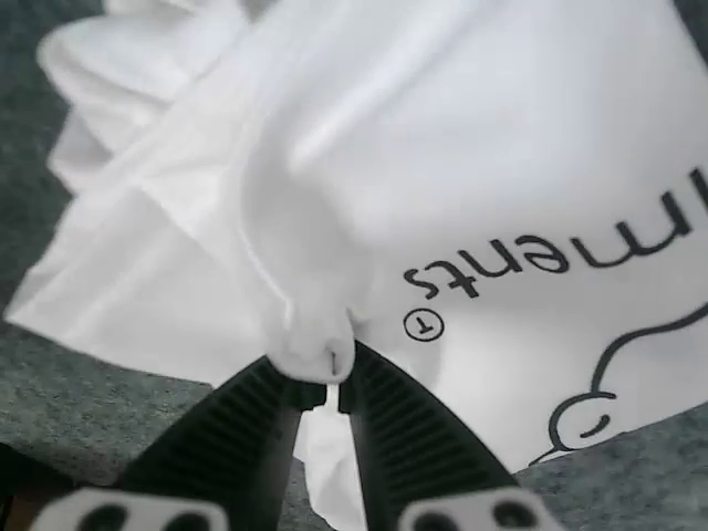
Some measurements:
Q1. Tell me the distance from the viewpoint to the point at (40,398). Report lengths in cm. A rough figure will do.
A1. About 21 centimetres

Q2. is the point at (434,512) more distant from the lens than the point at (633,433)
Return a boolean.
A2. False

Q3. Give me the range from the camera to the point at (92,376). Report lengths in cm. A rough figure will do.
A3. About 20 centimetres

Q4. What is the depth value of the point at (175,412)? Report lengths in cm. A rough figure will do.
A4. About 21 centimetres

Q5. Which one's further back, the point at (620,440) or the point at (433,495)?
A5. The point at (620,440)

